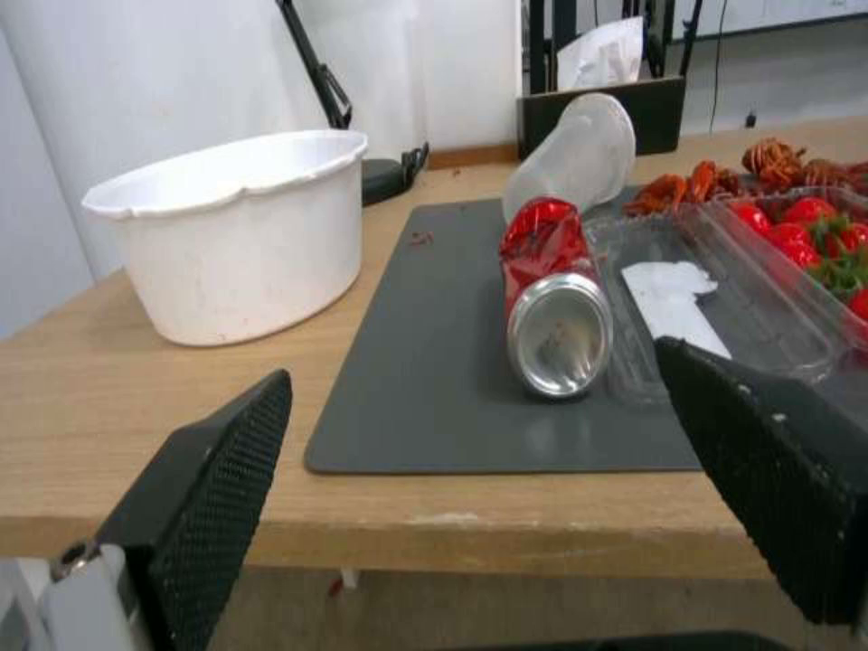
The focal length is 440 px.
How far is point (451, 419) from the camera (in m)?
0.244
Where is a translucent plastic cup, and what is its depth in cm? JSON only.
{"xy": [580, 165], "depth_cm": 43.8}
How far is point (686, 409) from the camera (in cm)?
10.2
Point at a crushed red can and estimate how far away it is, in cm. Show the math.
Location: (559, 313)
Edge pixels: (504, 302), (603, 293)
Span in the image = √((603 − 504)² + (302 − 293)²) = 99 px
True span ≈ 5.1 cm
Distance from the camera = focal length × true span ÷ span in the image = 440 × 5.1 ÷ 99 = 22.7 cm
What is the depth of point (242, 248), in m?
0.311
